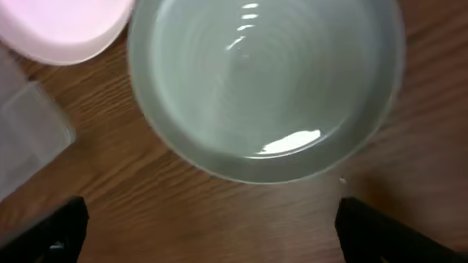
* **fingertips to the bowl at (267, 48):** 13.7 centimeters
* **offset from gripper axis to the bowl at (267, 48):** 4.3 centimeters to the right, 3.6 centimeters up
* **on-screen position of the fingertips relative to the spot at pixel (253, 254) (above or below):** above
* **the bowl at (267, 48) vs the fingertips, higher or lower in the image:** higher
